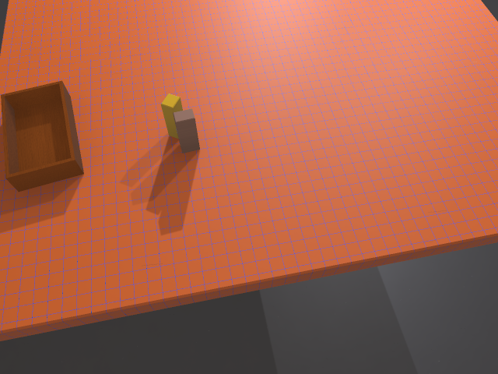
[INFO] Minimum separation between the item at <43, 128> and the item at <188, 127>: 11.7 centimeters
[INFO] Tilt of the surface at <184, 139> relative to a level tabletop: 90 deg
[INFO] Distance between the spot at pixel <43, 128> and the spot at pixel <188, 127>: 19.5 centimeters
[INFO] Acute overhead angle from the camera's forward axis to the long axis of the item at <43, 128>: 20 deg
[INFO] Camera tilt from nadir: 31 deg
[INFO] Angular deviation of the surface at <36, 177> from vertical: 0 deg
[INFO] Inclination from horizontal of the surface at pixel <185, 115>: 1 deg
